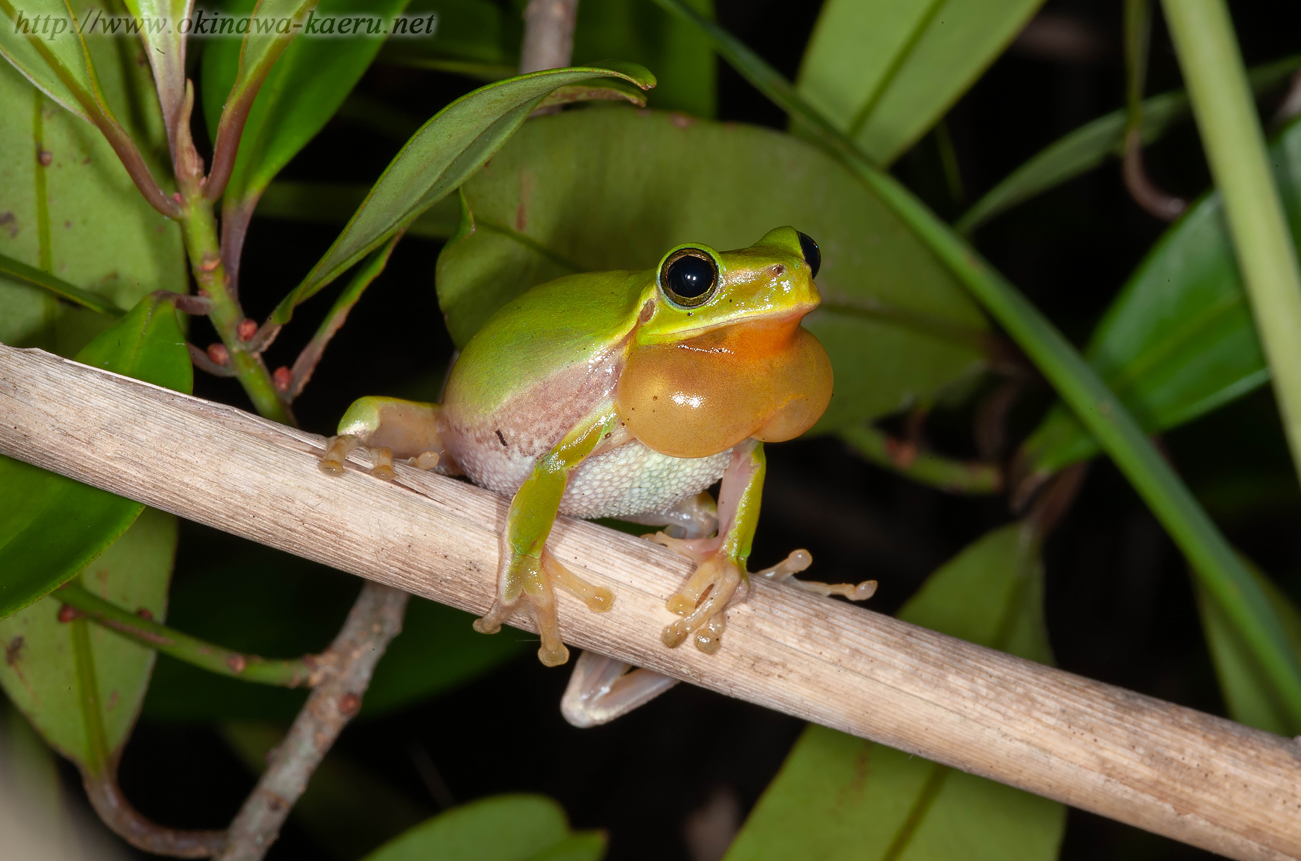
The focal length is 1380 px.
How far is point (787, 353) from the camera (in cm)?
10.2
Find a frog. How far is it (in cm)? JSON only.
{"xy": [623, 430], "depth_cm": 10.8}
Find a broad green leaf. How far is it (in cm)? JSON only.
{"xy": [715, 205], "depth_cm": 12.4}
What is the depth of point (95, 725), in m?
0.116
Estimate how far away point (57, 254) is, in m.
0.109
